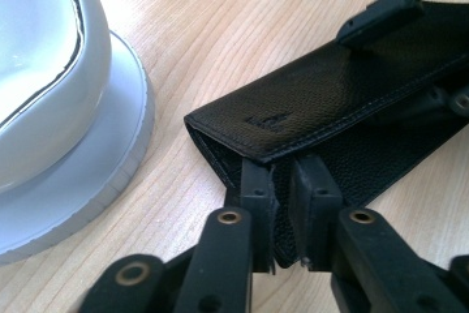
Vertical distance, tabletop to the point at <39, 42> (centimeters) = 2.8
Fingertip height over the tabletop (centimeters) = 4.7
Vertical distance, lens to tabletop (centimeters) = 15.2
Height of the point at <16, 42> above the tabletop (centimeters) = 2.8
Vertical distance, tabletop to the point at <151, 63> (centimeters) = 0.0
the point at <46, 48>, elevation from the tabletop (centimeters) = 2.7
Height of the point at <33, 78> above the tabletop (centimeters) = 2.0
